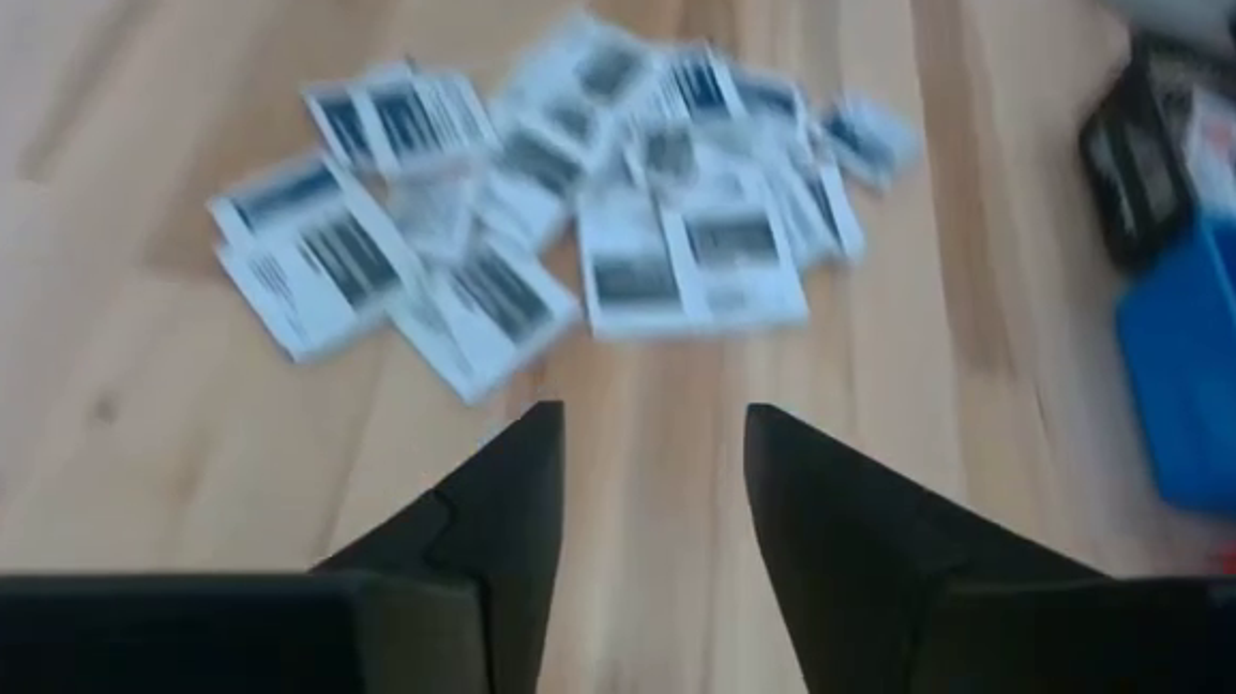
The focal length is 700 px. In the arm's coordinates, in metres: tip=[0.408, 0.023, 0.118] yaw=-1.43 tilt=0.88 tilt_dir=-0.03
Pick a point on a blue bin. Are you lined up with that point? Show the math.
Blue bin: pixel (1196, 311)
Spot straight below the gripper: (543, 562)
Error right in the picture: about 0.244 m
Error up in the picture: about 0.092 m
Picture right, in the arm's axes = (cos(yaw), sin(yaw)) = (cos(-1.43), sin(-1.43)) = (0.140, -0.990)
Picture up, in the arm's axes = (-sin(yaw), cos(yaw)) = (0.990, 0.140)
Move = error right * picture right + error up * picture up = 0.244 * (0.140, -0.990) + 0.092 * (0.990, 0.140) = (0.125, -0.229) m
Goal = tip + move = (0.408, 0.023) + (0.125, -0.229) = (0.533, -0.206) m
Length of the move = sqrt(0.125^2 + (-0.229)^2) = 0.261 m
Lined up (within 0.02 m)? 0.261 >= 0.02, so no
